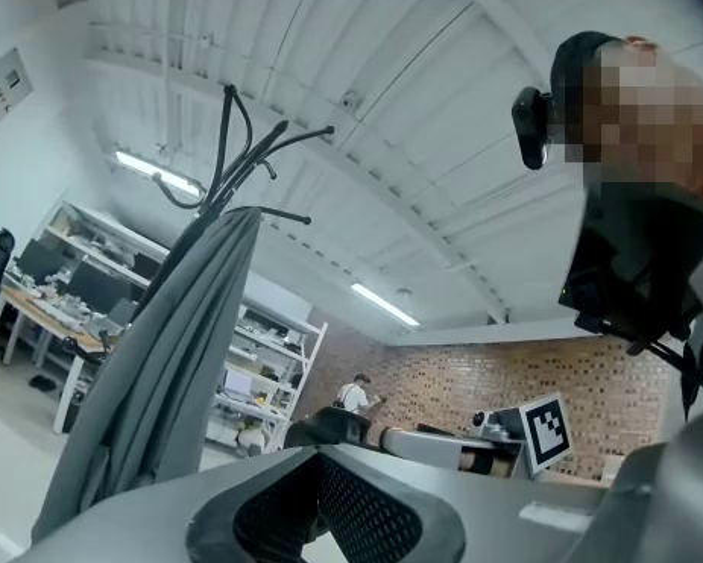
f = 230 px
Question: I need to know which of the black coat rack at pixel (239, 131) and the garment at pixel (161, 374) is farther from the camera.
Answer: The black coat rack is farther.

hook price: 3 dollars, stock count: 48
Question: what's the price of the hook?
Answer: 3 dollars

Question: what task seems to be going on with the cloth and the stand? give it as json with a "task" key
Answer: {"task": "hanging a piece of cloth on a coat rack, or taking it off"}

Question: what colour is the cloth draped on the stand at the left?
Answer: grey

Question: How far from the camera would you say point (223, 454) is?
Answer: 5.8 feet or so.

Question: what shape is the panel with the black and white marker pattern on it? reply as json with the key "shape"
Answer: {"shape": "square"}

